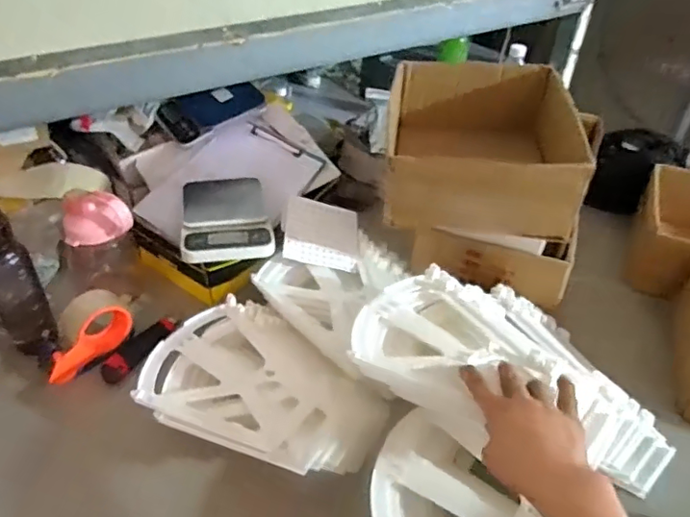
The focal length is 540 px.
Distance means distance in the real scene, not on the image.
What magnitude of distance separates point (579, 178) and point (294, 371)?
1.417ft

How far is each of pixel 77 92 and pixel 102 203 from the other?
28.2cm

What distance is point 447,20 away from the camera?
1184mm

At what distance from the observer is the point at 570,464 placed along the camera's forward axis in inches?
17.68

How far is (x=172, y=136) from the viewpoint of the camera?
1.03 m

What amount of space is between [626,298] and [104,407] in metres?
0.83

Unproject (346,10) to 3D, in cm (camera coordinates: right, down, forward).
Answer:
(0.3, -47.6, 103.9)

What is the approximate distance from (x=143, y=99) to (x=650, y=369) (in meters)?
0.98

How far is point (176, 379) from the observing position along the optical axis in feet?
2.28

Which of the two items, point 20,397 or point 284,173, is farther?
point 284,173

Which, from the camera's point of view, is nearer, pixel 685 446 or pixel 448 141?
pixel 685 446

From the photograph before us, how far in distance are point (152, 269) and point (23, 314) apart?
0.714 feet

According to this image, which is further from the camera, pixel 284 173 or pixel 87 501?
pixel 284 173

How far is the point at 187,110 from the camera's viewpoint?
103.2cm

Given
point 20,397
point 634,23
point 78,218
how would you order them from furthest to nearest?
point 634,23 → point 78,218 → point 20,397

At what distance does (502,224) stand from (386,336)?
23.1 cm

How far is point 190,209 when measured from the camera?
2.871ft

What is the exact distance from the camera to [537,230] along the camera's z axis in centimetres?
74.2

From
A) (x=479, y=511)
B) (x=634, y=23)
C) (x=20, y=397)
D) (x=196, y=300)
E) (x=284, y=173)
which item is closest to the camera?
(x=479, y=511)

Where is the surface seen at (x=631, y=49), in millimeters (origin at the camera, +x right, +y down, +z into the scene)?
(933, -684, 1848)

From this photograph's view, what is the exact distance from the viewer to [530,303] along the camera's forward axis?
34.30 inches

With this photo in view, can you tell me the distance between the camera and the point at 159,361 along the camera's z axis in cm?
70.9

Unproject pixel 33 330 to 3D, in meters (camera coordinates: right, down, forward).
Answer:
(-0.455, 0.105, 0.757)
